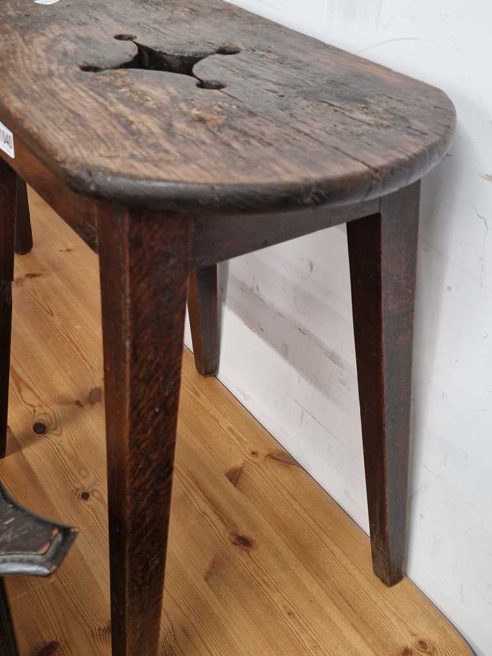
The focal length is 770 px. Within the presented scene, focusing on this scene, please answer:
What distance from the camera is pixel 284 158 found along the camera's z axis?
60 cm

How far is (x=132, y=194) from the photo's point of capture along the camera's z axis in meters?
0.55

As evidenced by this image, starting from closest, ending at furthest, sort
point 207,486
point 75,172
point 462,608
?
point 75,172 < point 462,608 < point 207,486

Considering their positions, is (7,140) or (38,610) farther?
(38,610)

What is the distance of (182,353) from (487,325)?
1.23ft

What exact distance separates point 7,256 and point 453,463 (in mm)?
662

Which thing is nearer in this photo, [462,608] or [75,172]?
[75,172]

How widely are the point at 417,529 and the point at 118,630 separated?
46 cm

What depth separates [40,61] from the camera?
78cm

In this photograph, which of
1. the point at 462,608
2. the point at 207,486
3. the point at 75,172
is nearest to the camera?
the point at 75,172

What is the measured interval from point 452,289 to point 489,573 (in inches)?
14.4

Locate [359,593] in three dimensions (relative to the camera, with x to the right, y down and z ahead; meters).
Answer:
(0.16, 0.37, 1.09)

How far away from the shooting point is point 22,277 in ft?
5.53

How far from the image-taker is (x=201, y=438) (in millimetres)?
1322

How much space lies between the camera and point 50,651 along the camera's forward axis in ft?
3.24

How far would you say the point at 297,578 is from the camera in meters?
1.10

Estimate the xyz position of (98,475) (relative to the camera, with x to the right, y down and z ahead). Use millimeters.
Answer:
(-234, 234, 1230)

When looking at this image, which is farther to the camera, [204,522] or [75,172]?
[204,522]

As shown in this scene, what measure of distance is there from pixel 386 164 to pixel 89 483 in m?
0.79

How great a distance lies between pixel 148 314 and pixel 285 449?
29.0 inches

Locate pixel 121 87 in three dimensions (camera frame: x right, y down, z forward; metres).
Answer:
(-0.12, -0.23, 0.73)

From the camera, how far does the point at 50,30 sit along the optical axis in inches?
34.8

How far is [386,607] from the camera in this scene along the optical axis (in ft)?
3.52
